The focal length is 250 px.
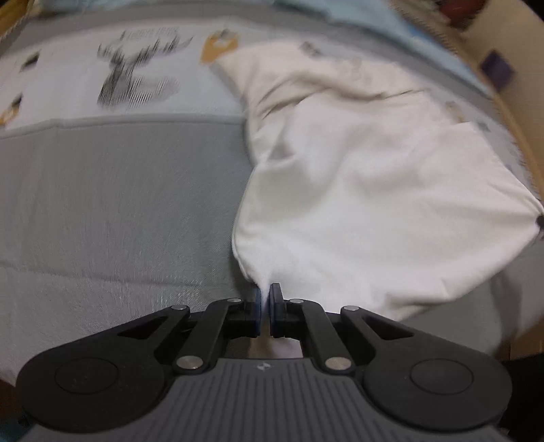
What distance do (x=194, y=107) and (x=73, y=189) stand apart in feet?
0.65

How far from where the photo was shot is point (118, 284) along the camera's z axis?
225mm

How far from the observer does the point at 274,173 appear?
0.805 ft

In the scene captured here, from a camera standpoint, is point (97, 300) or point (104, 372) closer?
point (104, 372)

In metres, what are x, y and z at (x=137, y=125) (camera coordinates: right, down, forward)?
(-0.175, -0.138, 0.290)

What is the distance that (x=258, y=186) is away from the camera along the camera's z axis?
23.9 cm

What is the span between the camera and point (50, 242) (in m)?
0.22

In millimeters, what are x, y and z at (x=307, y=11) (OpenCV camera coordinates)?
(115, -621, 521)

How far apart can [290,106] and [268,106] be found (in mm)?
35

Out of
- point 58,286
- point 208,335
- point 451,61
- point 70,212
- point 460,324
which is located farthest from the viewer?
point 451,61

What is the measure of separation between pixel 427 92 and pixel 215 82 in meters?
0.55

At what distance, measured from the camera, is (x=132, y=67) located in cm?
32.6

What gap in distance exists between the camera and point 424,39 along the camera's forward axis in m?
0.70

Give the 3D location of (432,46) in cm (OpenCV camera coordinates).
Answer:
(70.3, -77.4, 68.9)

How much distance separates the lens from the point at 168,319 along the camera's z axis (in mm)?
84

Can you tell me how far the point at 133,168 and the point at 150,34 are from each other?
355 mm

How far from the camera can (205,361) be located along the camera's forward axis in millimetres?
61

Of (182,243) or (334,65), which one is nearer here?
(182,243)

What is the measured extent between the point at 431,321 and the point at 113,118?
0.52 metres

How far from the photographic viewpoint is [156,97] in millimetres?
312

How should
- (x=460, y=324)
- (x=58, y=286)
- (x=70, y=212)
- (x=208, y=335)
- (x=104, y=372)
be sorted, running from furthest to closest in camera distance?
1. (x=460, y=324)
2. (x=70, y=212)
3. (x=58, y=286)
4. (x=208, y=335)
5. (x=104, y=372)

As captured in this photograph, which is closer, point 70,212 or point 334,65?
point 70,212

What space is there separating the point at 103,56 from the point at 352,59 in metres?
0.53
